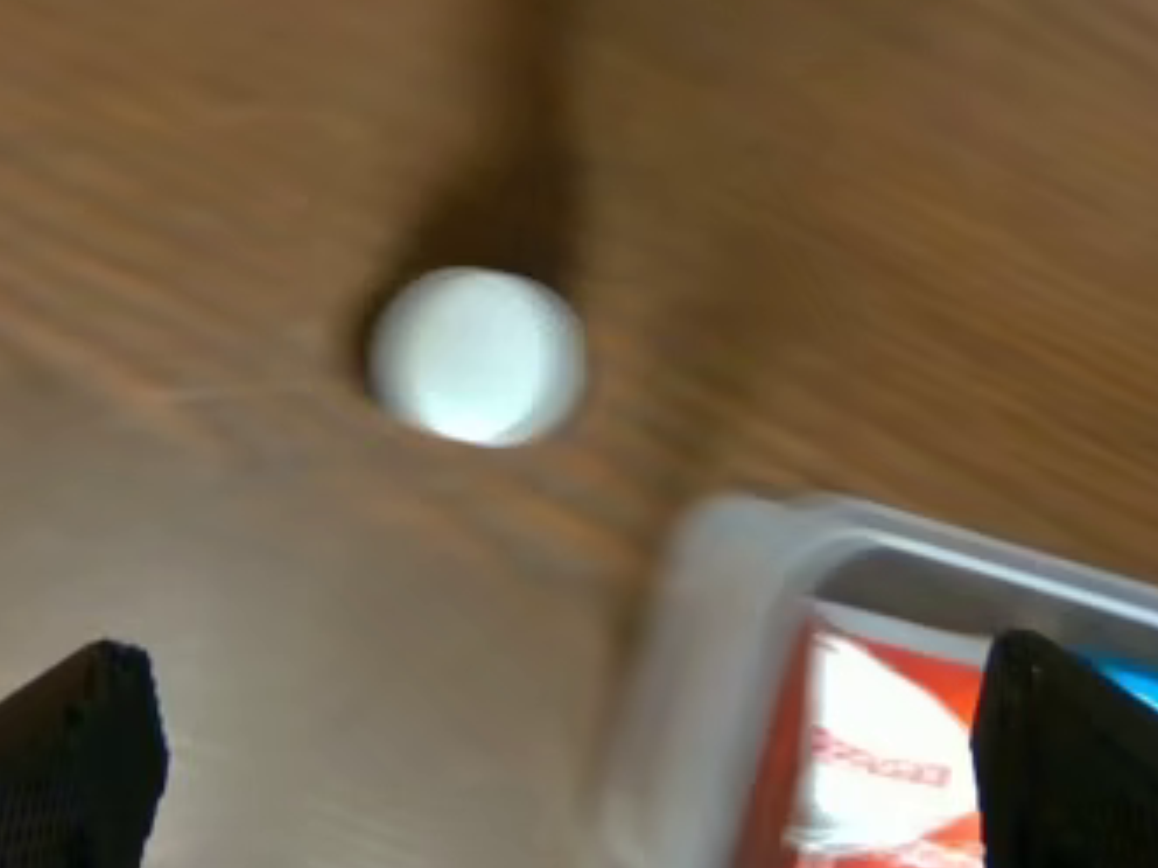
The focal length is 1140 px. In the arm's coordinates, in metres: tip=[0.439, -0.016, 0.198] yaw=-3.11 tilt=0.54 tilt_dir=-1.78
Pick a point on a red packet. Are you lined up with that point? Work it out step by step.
Red packet: at (883, 782)
Where the gripper would land: (420, 471)
Offset right in the image ~ 0.111 m
Offset up in the image ~ -0.072 m
Image right, in the arm's axes = (cos(yaw), sin(yaw)) = (cos(-3.11), sin(-3.11)) = (-1.000, -0.032)
Image up, in the arm's axes = (-sin(yaw), cos(yaw)) = (0.032, -1.000)
Move = offset right * image right + offset up * image up = 0.111 * (-1.000, -0.032) + (-0.072) * (0.032, -1.000) = (-0.113, 0.068) m
Target = tip + move = (0.439, -0.016) + (-0.113, 0.068) = (0.326, 0.052) m
Distance to move = sqrt((-0.113)**2 + 0.068**2) = 0.132 m
Lined up (within 0.02 m)? 0.132 >= 0.02, so no
